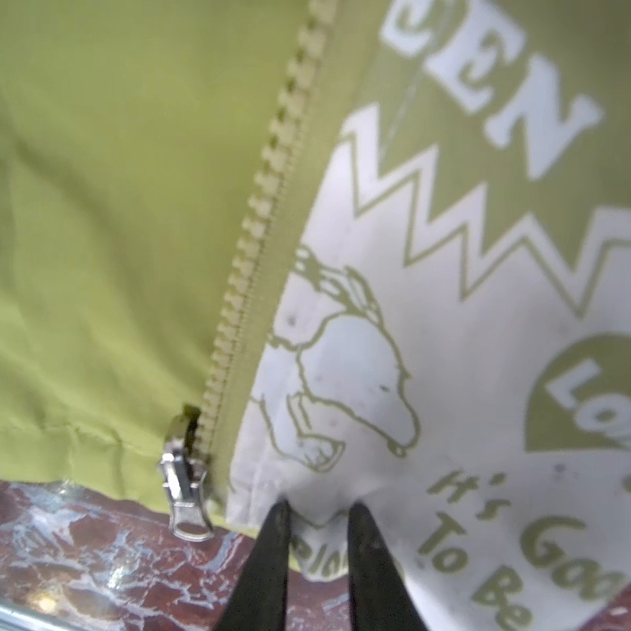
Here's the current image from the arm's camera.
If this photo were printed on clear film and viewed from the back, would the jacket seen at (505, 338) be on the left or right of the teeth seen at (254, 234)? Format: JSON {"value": "left"}
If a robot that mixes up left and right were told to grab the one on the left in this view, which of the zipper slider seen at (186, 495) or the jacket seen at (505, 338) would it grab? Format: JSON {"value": "the jacket"}
